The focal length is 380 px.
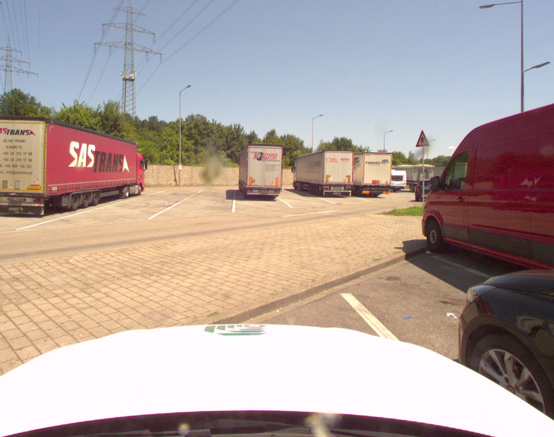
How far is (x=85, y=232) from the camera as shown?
10.9m

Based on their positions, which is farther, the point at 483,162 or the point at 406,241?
the point at 406,241

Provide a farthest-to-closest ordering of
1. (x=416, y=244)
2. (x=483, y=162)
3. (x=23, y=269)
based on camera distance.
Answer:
(x=416, y=244) > (x=483, y=162) > (x=23, y=269)

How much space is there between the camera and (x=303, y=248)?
8.09 meters

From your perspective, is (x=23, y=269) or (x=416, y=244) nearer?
(x=23, y=269)

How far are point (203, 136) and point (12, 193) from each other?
142ft

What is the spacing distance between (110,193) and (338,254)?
821 inches

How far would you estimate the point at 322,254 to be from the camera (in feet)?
25.3

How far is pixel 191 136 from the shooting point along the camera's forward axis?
176 ft

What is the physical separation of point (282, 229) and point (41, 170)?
9.83 m

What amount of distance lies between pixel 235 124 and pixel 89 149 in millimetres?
44451

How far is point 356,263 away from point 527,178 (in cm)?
281

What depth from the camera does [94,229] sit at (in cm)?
1142

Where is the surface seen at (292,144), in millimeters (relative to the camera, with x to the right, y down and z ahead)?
(2402, -13791, 70819)

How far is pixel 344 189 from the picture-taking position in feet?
108

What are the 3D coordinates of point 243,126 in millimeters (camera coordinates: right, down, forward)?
(-5976, -15146, 61587)

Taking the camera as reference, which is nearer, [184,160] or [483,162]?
[483,162]

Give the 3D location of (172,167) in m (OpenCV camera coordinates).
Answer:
(-13.63, -6.53, 46.79)

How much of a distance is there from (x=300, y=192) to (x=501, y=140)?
3319cm

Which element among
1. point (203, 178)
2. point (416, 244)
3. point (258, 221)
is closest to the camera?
point (416, 244)

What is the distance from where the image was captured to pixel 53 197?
51.0ft

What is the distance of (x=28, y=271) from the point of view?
537cm

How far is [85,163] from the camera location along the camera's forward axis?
57.9 feet
